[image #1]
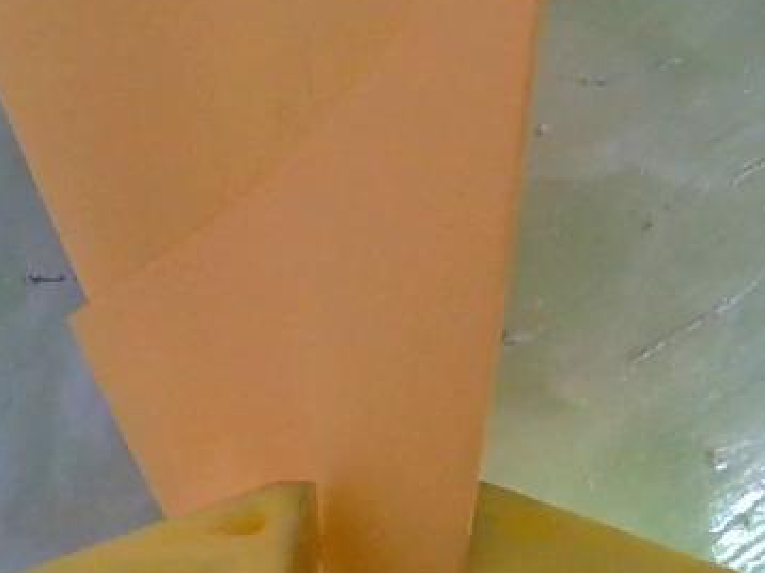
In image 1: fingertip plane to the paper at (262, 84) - 35 mm
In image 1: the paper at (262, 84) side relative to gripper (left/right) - Left
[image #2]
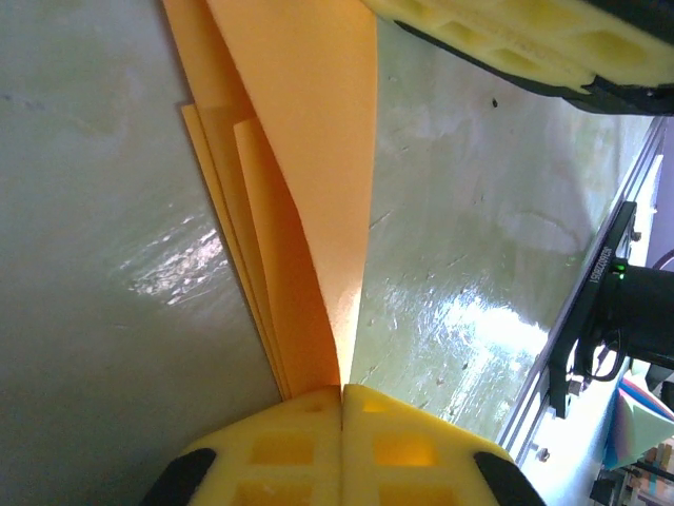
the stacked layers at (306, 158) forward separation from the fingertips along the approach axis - 5 mm
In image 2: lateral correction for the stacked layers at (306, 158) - 7 mm to the left
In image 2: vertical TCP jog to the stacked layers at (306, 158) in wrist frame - 51 mm up
